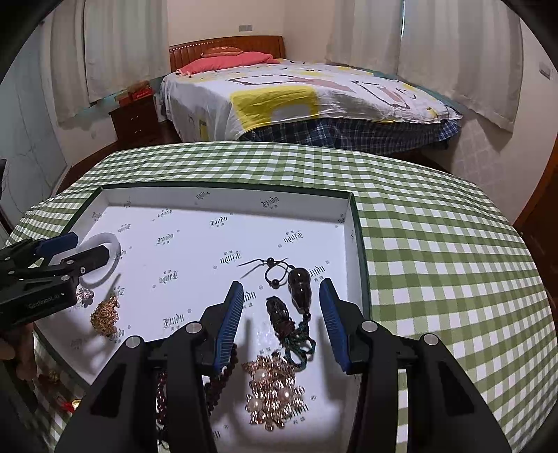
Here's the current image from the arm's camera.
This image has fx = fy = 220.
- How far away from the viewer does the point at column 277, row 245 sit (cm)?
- around 19.1 cm
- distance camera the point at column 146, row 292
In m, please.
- around 0.155 m
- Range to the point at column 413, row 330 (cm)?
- around 13.3 cm
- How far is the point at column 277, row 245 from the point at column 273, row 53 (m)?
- around 2.815 m
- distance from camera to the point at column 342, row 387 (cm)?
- around 10.9 cm
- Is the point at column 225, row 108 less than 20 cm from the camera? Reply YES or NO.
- NO
